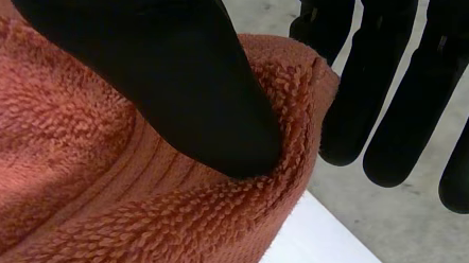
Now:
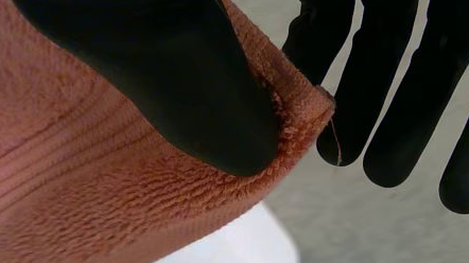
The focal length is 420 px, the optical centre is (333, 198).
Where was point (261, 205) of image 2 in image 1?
out of view
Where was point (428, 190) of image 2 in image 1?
out of view
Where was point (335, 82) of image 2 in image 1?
out of view
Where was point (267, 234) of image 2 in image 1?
out of view
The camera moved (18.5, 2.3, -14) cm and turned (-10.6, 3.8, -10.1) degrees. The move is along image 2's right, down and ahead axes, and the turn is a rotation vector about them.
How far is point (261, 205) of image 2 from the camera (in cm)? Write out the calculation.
Match in image 1: out of view, so can't triangulate
Depth by eye ≈ 76.5 cm
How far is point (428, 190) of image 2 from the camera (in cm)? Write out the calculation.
Match in image 1: out of view, so can't triangulate
Depth by eye ≈ 72.1 cm
